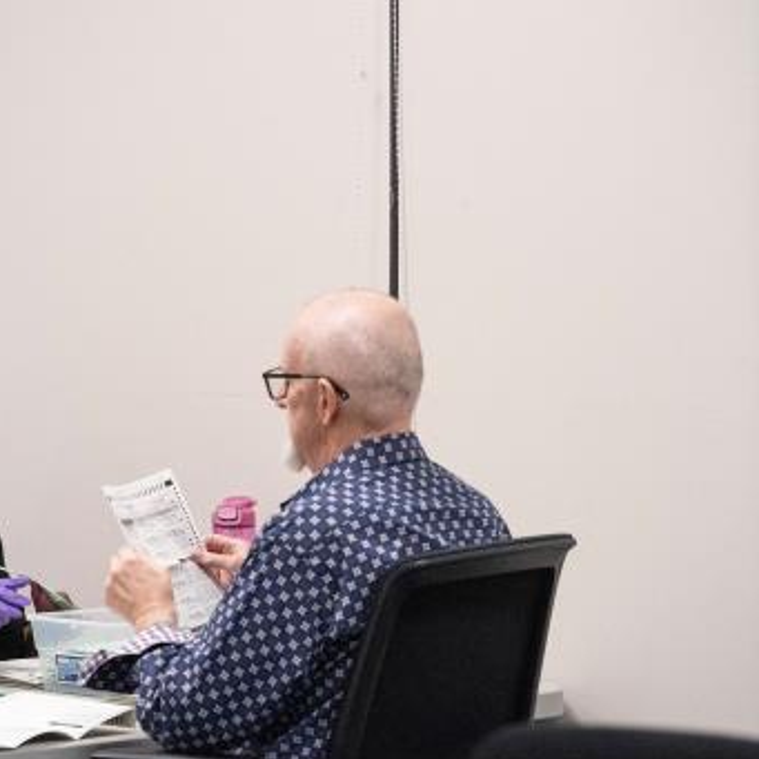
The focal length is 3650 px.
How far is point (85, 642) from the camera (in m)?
5.576
